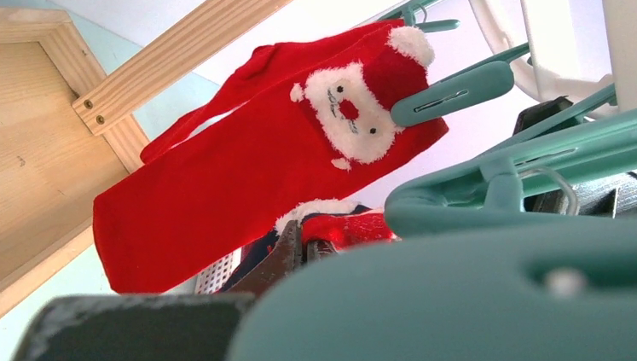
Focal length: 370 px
What's the camera depth reading for pixel (165, 49)?
(a) 0.403m (b) 3.557m (c) 0.833m (d) 1.722m
a
Depth to pixel (270, 31), please.
(a) 0.458m (b) 0.736m
b
Next: pixel (111, 84) or pixel (0, 126), which is closer to the camera?
(a) pixel (111, 84) (b) pixel (0, 126)
b
